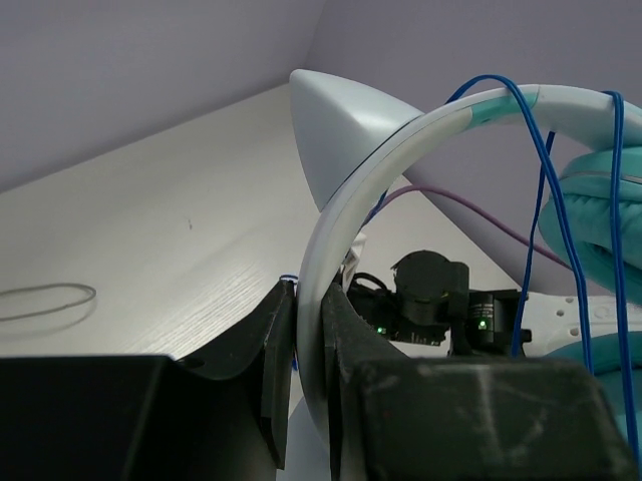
Give me the range from the camera to pixel (369, 340). Report lengths in cm. The range from the camera to pixel (369, 340) is 8.9 cm.
Need depth of pixel (19, 208) from the camera. Report lengths in cm. Pixel (19, 208) sits 55.3 cm from the camera.
I want to know how far pixel (146, 73) is from pixel (217, 396). Report lengths in cm. The segment joining pixel (146, 73) and pixel (217, 396) has a length of 67.3 cm.
How far from pixel (225, 180) is pixel (615, 156)? Report lengths in cm. The actual distance between pixel (615, 156) and pixel (225, 180) is close to 64.0 cm.
Is the distance from the camera to pixel (615, 156) greater than the distance to pixel (217, 396)? (Y/N) Y
what depth is pixel (225, 180) at
Report lengths in cm. From where the picture was taken, pixel (225, 180) is about 70.1 cm away.
Which object lies further away from the lens, pixel (146, 73) or pixel (510, 178)? Between pixel (146, 73) and pixel (510, 178), the more distant from the lens is pixel (510, 178).
